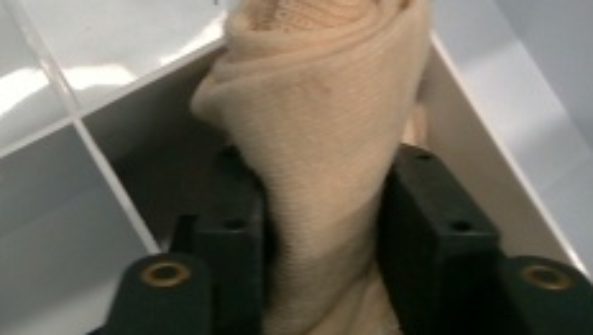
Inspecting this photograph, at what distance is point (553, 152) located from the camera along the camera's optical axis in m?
0.165

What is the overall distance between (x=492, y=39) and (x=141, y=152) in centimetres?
10.7

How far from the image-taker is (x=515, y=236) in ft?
0.364

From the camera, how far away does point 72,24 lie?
5.54 inches

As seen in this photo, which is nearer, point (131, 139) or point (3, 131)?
point (131, 139)

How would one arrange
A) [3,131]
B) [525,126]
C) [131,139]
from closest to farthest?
[131,139] → [3,131] → [525,126]

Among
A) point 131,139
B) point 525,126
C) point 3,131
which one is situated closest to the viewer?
point 131,139

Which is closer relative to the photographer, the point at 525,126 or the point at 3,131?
the point at 3,131

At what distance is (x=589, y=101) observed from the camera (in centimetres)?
15.9

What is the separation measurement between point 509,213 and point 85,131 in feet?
0.258

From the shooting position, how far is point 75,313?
0.129 m

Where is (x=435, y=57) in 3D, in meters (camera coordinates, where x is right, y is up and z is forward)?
(0.026, 0.020, 0.104)

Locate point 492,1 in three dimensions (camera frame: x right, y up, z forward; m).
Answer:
(0.059, 0.050, 0.169)

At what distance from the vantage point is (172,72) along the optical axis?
0.089 m

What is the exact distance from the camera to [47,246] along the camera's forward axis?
0.130 m

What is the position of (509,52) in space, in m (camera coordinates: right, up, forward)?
(0.063, 0.034, 0.167)

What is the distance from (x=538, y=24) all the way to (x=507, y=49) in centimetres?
1.1

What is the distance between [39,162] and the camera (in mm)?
93

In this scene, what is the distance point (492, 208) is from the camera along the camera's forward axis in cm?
11.2

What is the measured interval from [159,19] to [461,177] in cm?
8.7

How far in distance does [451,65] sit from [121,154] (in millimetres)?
70

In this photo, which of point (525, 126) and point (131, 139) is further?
point (525, 126)
